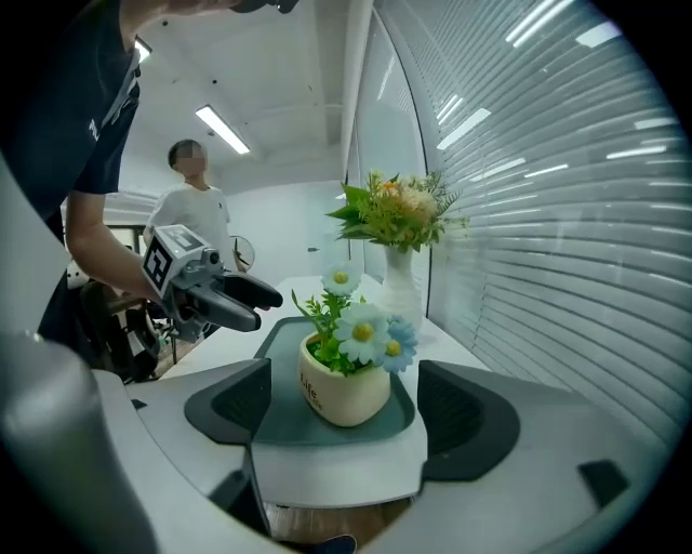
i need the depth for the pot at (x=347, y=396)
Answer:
14.7 centimeters
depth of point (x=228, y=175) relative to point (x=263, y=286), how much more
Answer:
270.6 centimeters
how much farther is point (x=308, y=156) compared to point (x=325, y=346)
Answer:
280.8 centimeters
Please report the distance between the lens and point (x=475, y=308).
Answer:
29.5 centimeters
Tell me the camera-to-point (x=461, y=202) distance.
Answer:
30.3 centimeters
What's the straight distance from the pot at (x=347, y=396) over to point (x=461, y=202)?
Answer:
41.5 centimeters
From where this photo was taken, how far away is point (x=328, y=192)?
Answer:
311.4 centimeters
